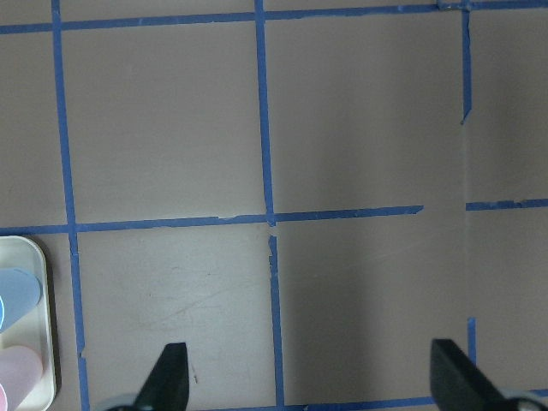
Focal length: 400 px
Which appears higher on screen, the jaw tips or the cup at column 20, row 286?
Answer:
the cup at column 20, row 286
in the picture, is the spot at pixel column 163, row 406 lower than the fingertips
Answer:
yes
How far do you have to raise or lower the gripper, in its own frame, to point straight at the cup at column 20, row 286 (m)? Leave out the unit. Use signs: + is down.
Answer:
0.063
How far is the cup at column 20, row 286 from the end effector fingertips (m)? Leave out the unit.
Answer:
0.413
